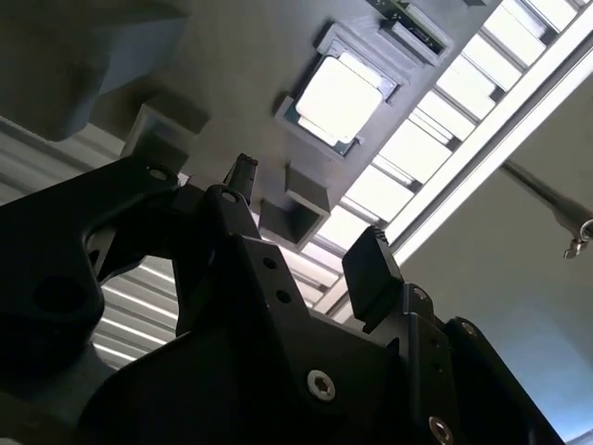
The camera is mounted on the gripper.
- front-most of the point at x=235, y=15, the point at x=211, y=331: The point at x=211, y=331
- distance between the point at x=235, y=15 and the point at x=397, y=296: 7.1 inches
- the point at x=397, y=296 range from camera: 4.6 inches
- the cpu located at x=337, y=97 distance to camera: 8.6 inches
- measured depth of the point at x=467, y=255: 52.4 inches
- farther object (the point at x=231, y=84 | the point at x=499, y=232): The point at x=499, y=232
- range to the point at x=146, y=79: 8.9 inches
